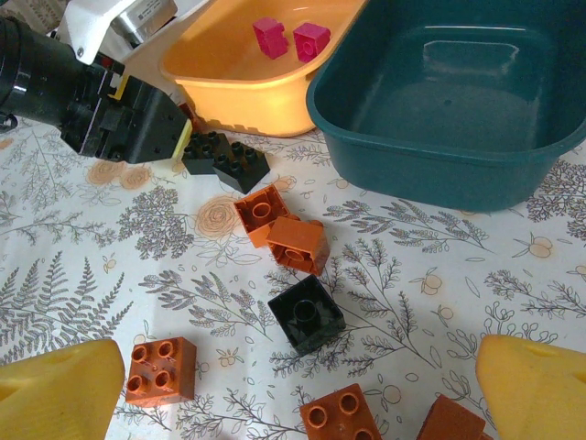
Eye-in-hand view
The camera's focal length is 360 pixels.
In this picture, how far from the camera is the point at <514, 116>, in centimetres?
27.3

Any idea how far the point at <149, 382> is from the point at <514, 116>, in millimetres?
310

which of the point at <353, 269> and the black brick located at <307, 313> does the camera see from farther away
point at <353, 269>

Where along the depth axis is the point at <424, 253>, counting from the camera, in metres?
0.227

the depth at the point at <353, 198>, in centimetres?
26.3

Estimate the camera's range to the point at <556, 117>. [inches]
9.2

